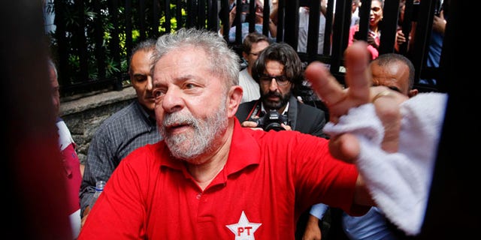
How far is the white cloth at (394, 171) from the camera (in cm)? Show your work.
Endpoints: (415, 95), (415, 235)
Actual size: about 31.2 cm
Apparent size = 235 - 95 = 140 px
Focal length: about 350 px
Depth = focal length * actual size / apparent size = 350 * 31.2 / 140 = 78.0 cm
